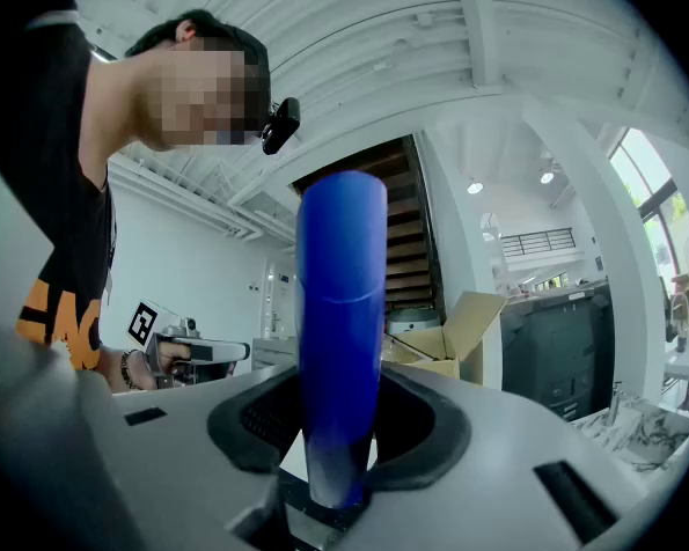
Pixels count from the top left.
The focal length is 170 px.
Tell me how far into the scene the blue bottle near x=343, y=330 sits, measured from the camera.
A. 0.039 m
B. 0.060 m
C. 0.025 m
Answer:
B
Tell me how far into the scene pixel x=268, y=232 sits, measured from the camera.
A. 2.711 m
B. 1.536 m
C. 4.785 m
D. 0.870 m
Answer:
A
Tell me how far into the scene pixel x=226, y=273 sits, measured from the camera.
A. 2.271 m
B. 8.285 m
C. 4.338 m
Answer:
A
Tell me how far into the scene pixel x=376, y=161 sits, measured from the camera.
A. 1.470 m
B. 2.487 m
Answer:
A
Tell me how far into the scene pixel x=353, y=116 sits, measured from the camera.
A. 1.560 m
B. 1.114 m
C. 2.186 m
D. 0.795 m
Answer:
B
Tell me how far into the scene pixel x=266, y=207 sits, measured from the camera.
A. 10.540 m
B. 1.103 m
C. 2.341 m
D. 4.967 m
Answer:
C
